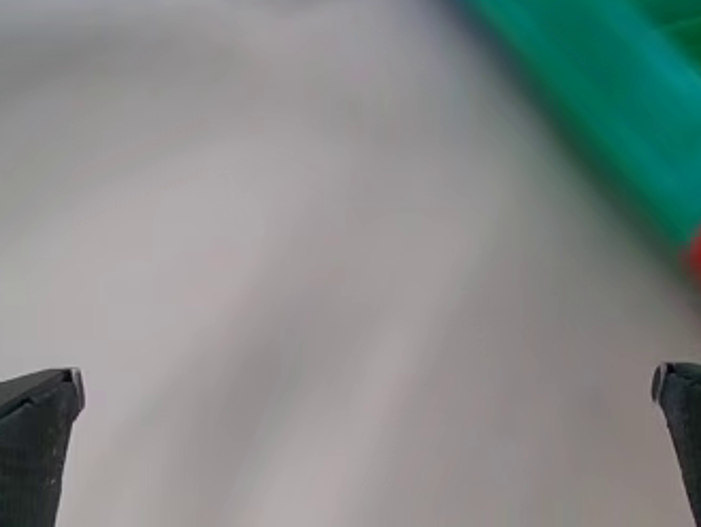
- Depth of the spot at [667, 188] from the viewer? Round it. Tell me briefly.
- Around 20 cm.
- Depth of the spot at [674, 71] from the viewer? Round it. Tell me briefly.
- Around 21 cm.
- Depth of the spot at [341, 502] from the viewer? Round it. Tell me briefly.
- Around 17 cm.
- Depth of the spot at [275, 478] from the viewer? Round it. Tell me briefly.
- Around 18 cm.
- Depth of the spot at [691, 201] from the viewer? Round it. Tell me briefly.
- Around 20 cm.
- Depth of the spot at [231, 525] from the viewer? Round it. Tell me briefly.
- Around 17 cm.
- Tell me the distance from the camera to the spot at [327, 350]. Round it. Tell me briefly.
- Estimated at 20 cm.
